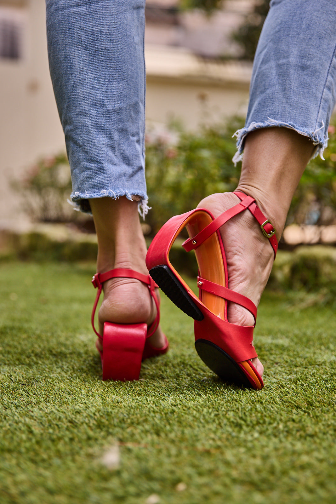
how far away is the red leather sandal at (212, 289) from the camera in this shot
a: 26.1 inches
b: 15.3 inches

a: 26.1 inches

